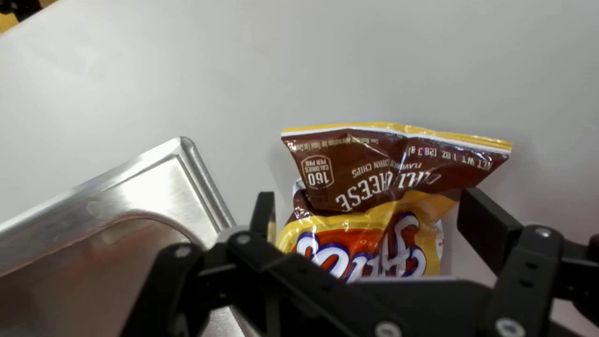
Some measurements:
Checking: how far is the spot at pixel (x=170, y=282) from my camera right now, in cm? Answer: 9.5 cm
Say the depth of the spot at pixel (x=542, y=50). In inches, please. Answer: 8.0 in
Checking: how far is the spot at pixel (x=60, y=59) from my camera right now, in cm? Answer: 22.3 cm
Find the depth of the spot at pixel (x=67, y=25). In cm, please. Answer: 21.8 cm
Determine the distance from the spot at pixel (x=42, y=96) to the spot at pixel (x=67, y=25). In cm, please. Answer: 5.0 cm
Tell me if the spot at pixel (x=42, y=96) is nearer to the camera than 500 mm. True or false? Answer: True
